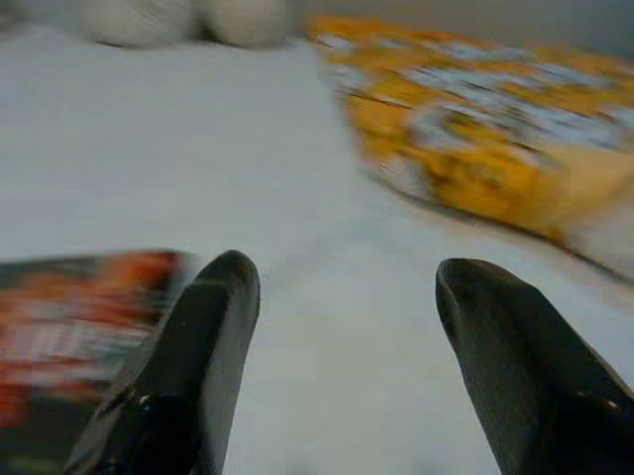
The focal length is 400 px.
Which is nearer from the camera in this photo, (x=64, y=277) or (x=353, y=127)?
(x=64, y=277)

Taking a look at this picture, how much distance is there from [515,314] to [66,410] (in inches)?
8.54

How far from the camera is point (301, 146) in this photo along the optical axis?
48.2 centimetres

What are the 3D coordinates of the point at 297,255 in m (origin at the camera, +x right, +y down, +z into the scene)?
(-0.014, 0.016, 0.314)

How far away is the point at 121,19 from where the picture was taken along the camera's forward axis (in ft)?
2.971

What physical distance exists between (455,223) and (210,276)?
31.0 centimetres

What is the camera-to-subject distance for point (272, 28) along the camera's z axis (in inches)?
36.69

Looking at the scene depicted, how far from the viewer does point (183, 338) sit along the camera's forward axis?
6.5 centimetres

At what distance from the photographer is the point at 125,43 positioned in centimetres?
92.0

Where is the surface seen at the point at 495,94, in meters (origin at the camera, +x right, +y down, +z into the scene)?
(0.286, -0.226, 0.636)

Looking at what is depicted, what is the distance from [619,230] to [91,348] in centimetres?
37.4

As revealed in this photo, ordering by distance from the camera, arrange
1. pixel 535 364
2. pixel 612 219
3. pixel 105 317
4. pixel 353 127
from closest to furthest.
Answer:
pixel 535 364, pixel 105 317, pixel 612 219, pixel 353 127

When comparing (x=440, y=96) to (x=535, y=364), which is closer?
(x=535, y=364)

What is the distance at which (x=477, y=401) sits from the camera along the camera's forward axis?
0.271ft

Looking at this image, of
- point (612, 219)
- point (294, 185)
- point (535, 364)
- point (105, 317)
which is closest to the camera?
point (535, 364)

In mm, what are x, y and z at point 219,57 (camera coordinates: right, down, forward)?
(-202, -373, 836)

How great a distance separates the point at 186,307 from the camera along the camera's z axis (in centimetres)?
7.2

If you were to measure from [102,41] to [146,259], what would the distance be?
0.926 metres

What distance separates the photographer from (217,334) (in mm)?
67

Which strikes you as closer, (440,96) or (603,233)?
(603,233)

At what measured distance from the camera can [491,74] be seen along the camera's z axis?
0.758 metres

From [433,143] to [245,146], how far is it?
0.217 metres

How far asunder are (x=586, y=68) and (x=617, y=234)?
69.3cm
